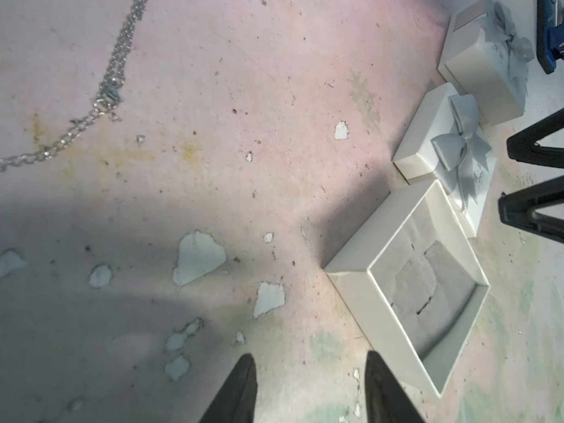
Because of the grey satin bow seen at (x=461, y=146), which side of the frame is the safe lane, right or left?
Left.
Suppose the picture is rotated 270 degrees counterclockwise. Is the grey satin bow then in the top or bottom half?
Bottom.
